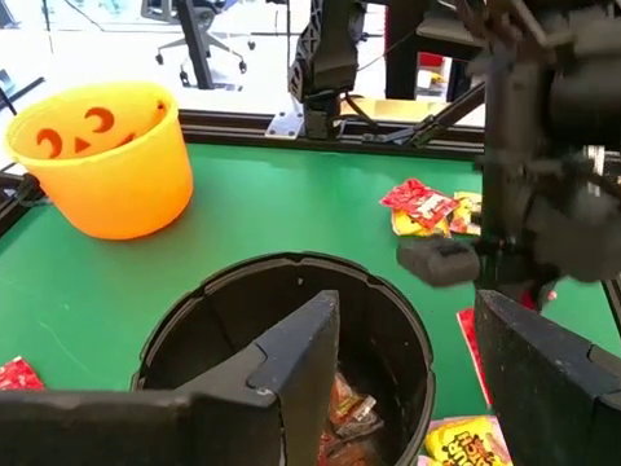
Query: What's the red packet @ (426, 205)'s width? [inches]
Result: 2.9 in
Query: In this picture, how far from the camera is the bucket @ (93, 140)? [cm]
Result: 53.2 cm
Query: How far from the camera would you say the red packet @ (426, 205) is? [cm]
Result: 51.0 cm
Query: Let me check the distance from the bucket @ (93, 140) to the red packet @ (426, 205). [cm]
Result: 43.0 cm
